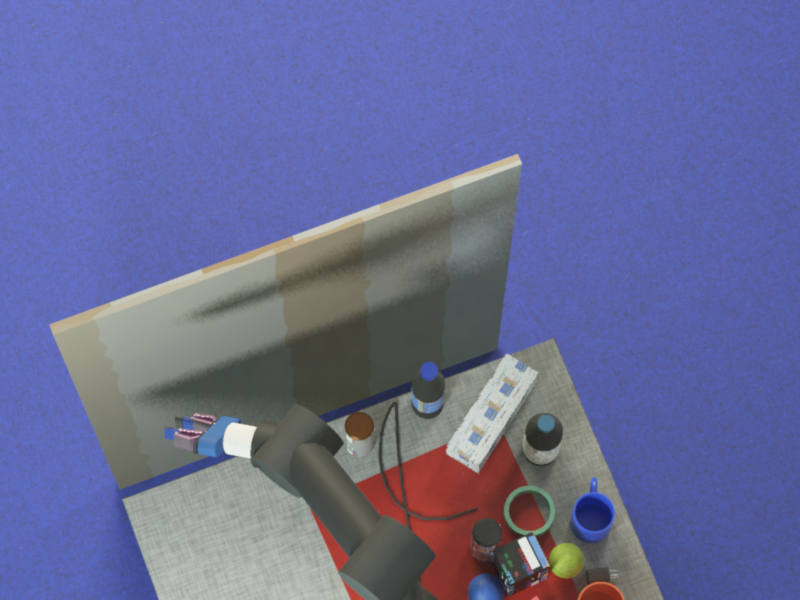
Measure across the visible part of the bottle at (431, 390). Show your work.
Real size: about 5.7 cm
Opposite edges: (412, 390), (444, 390)
Apparent size = 444 - 412 = 32 px
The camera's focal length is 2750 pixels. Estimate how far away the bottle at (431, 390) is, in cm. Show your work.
Depth = focal length * real size / apparent size = 2750 * 5.7 / 32 = 489.8 cm
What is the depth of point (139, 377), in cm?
516.5
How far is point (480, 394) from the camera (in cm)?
499.9
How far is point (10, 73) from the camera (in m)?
6.16
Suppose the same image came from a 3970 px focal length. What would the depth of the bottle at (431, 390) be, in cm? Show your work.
Depth = focal length * real size / apparent size = 3970 * 5.7 / 32 = 707.2 cm
